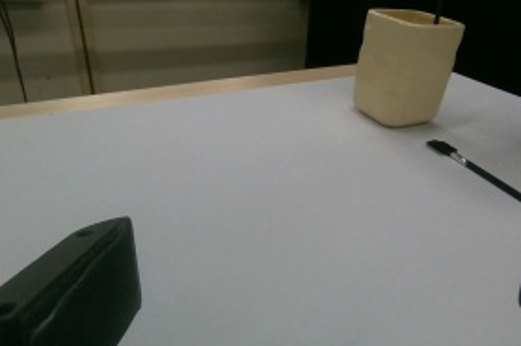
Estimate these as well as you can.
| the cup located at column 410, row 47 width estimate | 0.096 m |
